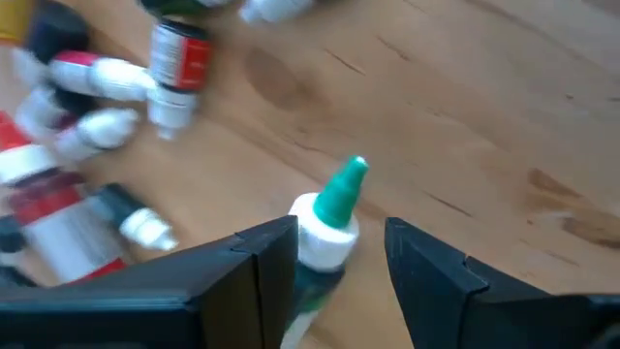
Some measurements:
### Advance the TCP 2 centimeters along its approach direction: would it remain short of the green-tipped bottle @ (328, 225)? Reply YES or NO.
NO

